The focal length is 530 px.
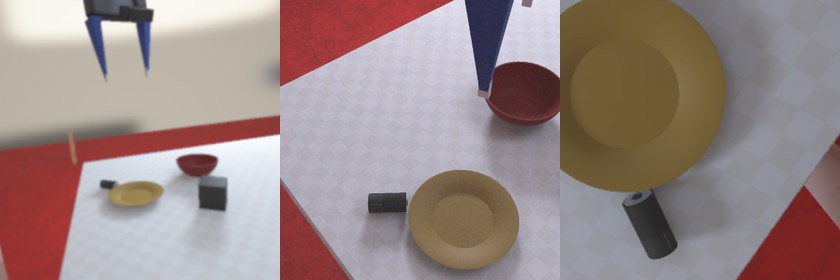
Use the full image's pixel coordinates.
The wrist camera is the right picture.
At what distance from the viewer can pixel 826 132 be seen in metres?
0.422

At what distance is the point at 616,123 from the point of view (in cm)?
39.8

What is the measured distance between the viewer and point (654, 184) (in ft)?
1.322

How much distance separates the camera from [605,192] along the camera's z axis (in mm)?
416

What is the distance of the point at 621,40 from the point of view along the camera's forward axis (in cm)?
38.2
